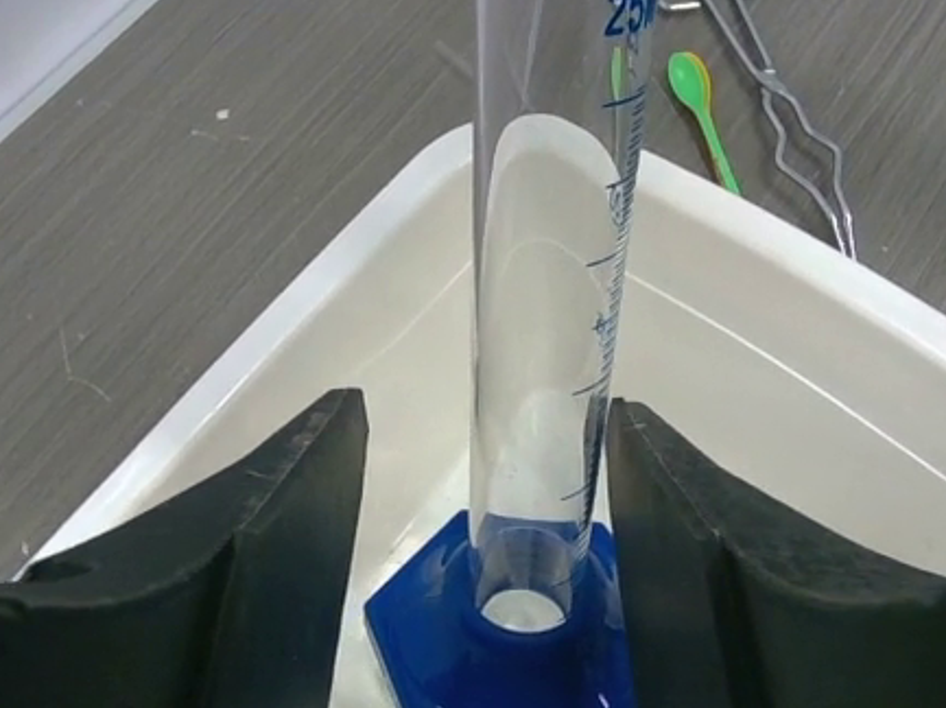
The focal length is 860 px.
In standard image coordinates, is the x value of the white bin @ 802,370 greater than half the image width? yes
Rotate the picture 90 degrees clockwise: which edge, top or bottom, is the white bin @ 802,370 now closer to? bottom
